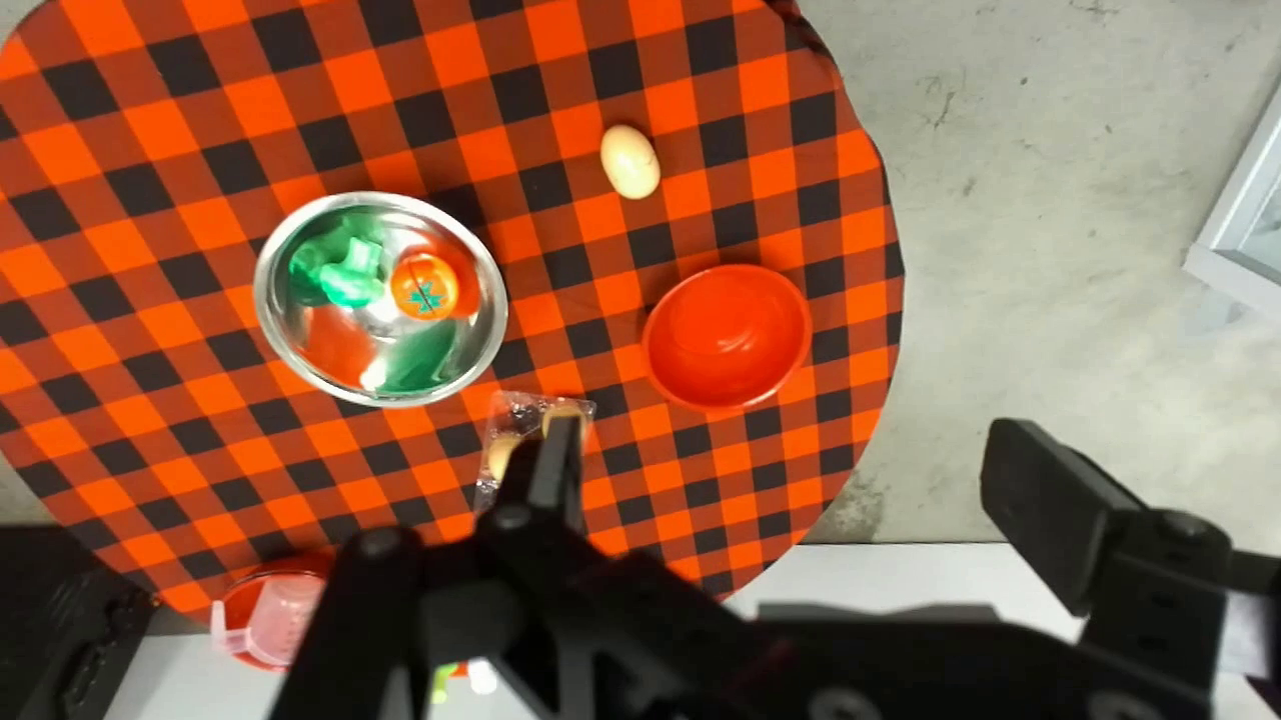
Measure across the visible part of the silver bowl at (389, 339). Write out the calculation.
Physical size ≈ 19.9 cm
Edges: (255, 269), (504, 331)
Size in the image = √((504 - 255)² + (331 - 269)²) = 257 px
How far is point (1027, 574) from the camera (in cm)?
185.6
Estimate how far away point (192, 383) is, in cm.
70.6
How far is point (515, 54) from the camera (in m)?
0.59
